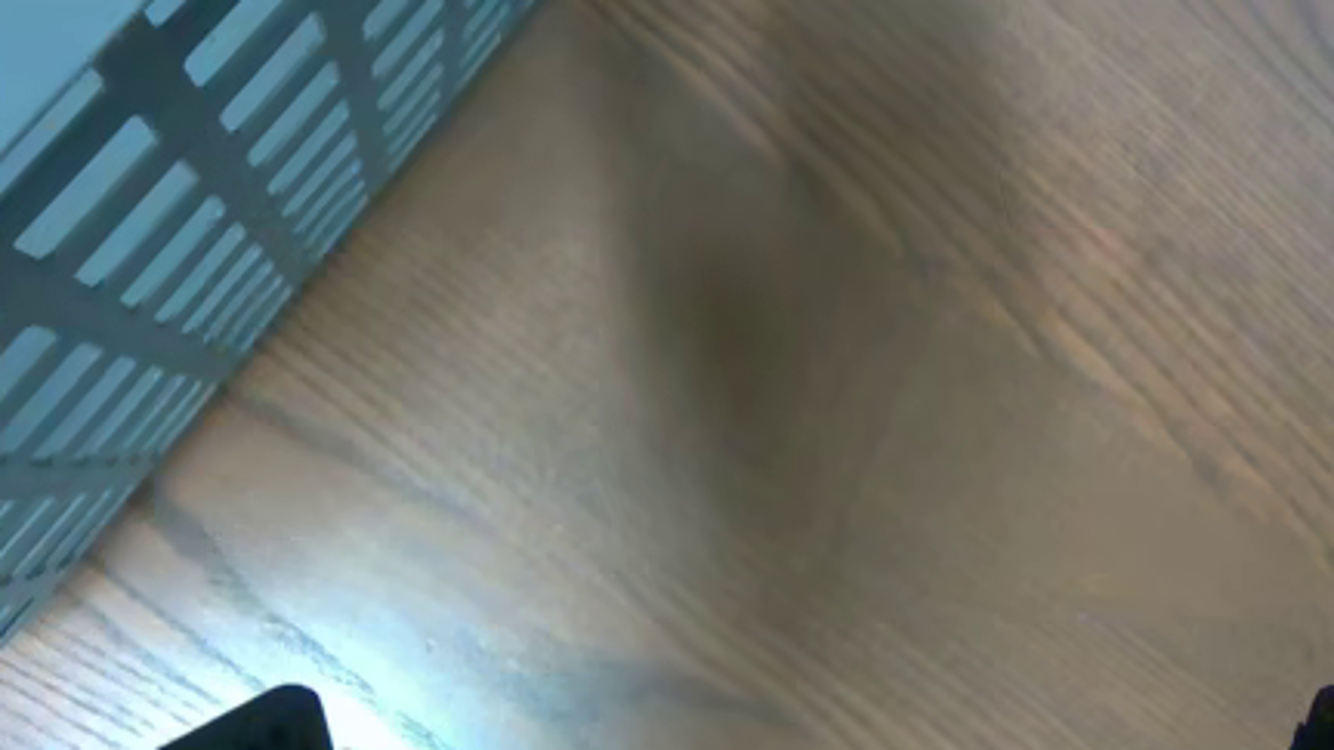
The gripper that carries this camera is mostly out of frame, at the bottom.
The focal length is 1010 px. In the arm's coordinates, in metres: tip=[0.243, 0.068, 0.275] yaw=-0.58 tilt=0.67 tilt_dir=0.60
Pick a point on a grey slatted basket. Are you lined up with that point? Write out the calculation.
Grey slatted basket: pixel (16, 371)
Going straight down, the gripper lands at: (573, 596)
Error right in the picture ≈ -0.116 m
Error up in the picture ≈ 0.049 m
Picture right, in the arm's axes = (cos(yaw), sin(yaw)) = (cos(-0.58), sin(-0.58)) = (0.836, -0.548)
Picture up, in the arm's axes = (-sin(yaw), cos(yaw)) = (0.548, 0.836)
Move = error right * picture right + error up * picture up = -0.116 * (0.836, -0.548) + 0.049 * (0.548, 0.836) = (-0.070, 0.105) m
New position = tip + move = (0.243, 0.068) + (-0.070, 0.105) = (0.173, 0.173) m
Distance to move = sqrt((-0.070)^2 + 0.105^2) = 0.126 m
Lined up (within 0.02 m)? 0.126 >= 0.02, so no
